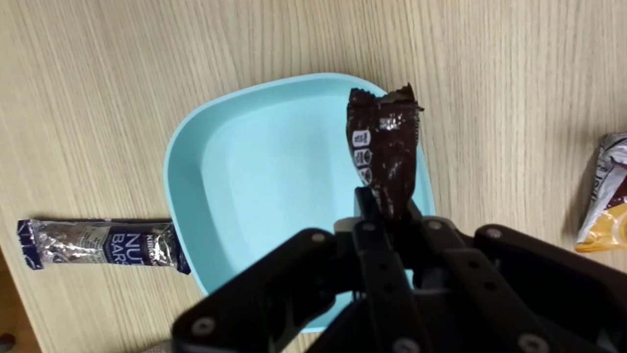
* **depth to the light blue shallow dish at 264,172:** 287 mm
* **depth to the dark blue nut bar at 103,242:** 302 mm
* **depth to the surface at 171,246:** 298 mm
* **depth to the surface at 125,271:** 332 mm
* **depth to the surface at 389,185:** 136 mm
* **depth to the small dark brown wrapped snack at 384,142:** 136 mm
